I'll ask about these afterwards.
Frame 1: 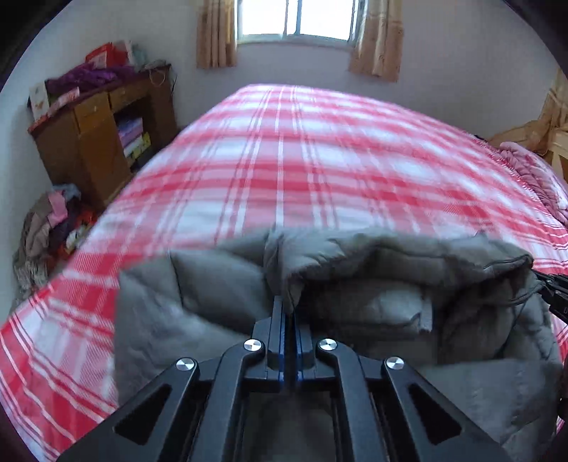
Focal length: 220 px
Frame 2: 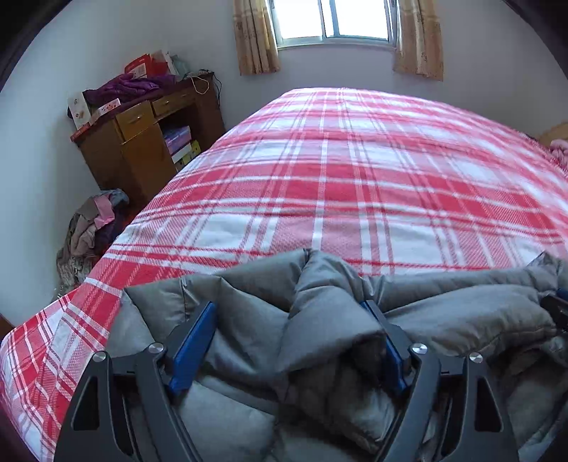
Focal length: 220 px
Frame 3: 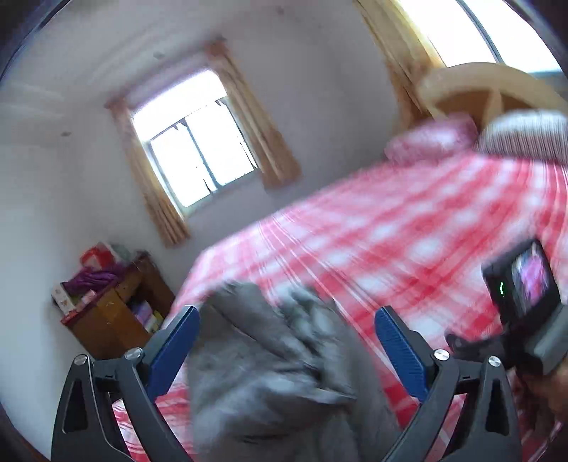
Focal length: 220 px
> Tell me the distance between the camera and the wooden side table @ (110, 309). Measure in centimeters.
About 116.5cm.
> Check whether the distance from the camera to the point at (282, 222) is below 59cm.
No.
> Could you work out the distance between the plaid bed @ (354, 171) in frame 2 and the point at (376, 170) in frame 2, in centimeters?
About 2.6cm.
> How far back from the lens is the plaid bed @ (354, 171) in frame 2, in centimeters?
About 21.8cm.
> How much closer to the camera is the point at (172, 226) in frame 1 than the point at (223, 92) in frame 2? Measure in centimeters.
130.6cm.
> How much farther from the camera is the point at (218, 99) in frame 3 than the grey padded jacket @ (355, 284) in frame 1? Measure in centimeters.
170.4cm.
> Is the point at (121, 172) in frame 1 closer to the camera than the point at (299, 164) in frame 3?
Yes.
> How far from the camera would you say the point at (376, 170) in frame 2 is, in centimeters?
About 21.7cm.
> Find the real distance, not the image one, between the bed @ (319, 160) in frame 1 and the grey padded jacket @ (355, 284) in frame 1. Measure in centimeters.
About 22.2cm.
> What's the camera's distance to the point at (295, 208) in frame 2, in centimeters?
About 18.5cm.
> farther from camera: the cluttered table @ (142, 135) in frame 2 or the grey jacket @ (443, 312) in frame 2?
The cluttered table.
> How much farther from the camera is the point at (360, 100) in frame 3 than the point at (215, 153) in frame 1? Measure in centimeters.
148.7cm.
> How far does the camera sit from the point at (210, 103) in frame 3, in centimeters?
About 182.8cm.
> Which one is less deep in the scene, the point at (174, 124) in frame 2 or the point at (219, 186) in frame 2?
The point at (219, 186) in frame 2.
